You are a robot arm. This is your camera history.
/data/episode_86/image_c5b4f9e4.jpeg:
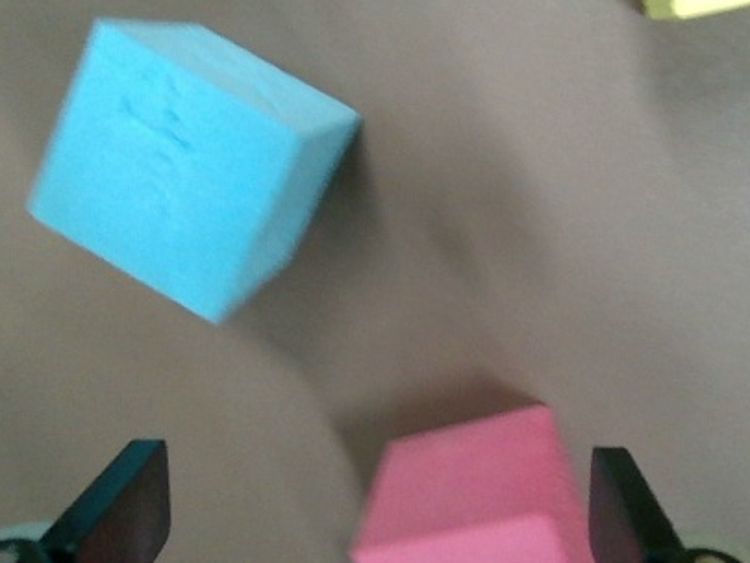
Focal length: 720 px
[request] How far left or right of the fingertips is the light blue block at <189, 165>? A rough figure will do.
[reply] 5 cm to the left
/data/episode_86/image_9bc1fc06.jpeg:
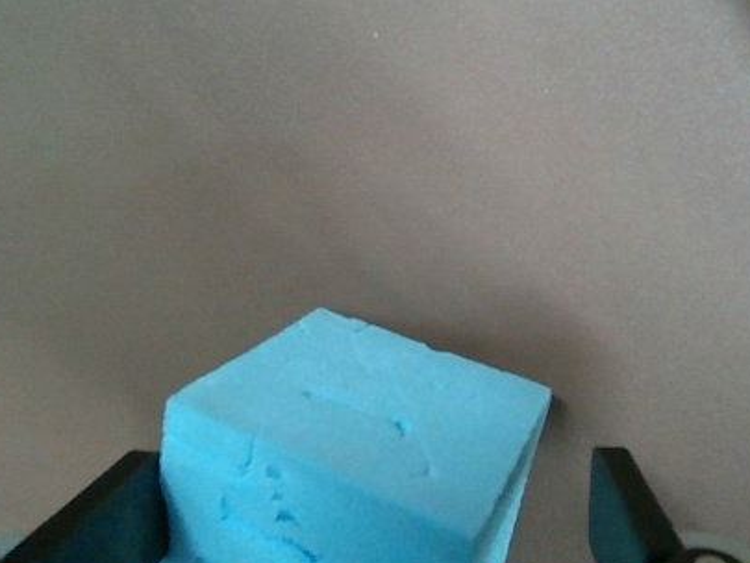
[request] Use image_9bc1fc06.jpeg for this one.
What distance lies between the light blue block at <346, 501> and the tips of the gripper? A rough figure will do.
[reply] 4 cm
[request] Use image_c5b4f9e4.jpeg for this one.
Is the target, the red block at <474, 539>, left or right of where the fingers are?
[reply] right
